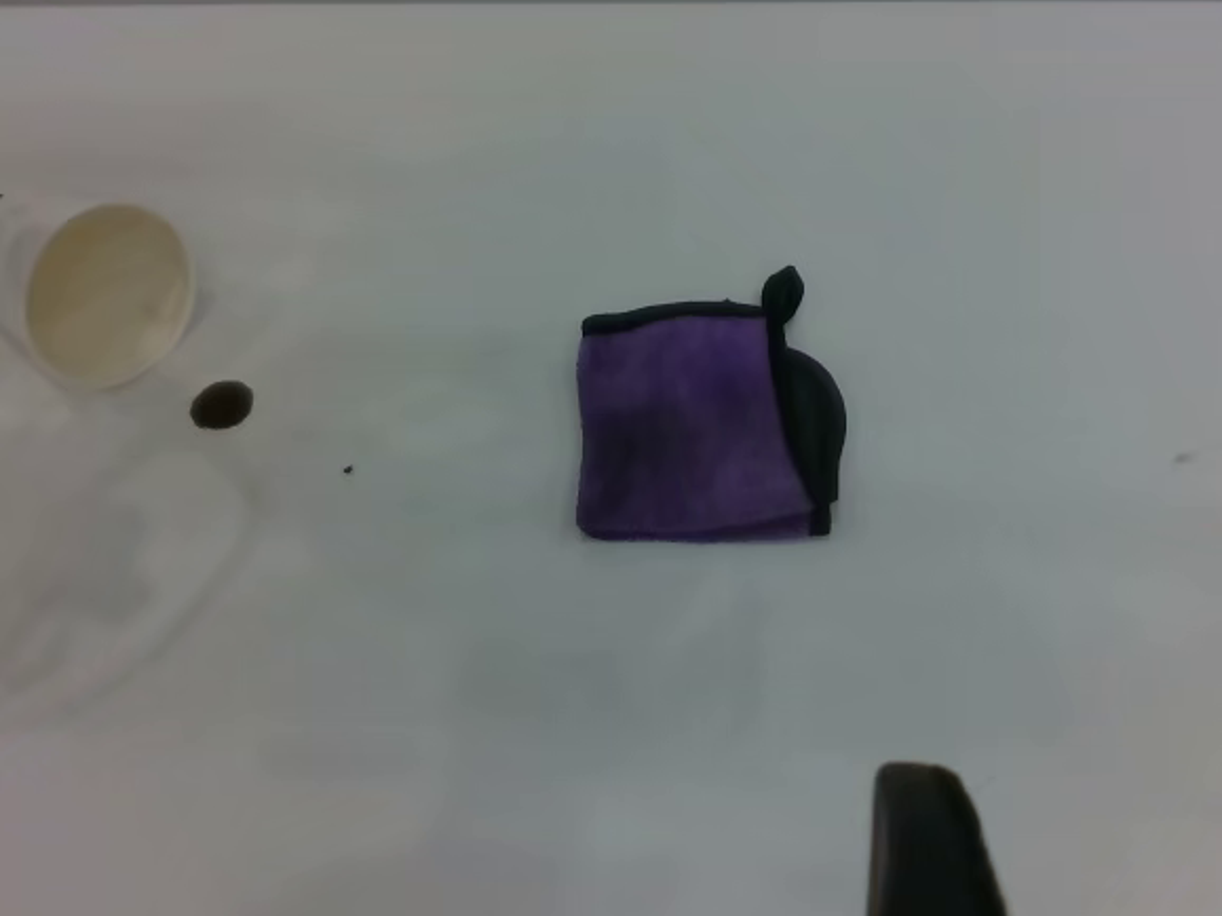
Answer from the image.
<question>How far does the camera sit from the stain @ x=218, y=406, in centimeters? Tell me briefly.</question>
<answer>Along the camera's viewing axis, the stain @ x=218, y=406 is 60.8 centimeters out.</answer>
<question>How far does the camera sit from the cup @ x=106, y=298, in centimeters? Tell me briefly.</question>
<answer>Along the camera's viewing axis, the cup @ x=106, y=298 is 63.3 centimeters out.</answer>
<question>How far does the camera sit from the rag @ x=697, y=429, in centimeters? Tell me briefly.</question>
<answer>Along the camera's viewing axis, the rag @ x=697, y=429 is 57.7 centimeters out.</answer>
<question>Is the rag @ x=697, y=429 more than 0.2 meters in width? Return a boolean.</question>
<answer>false</answer>
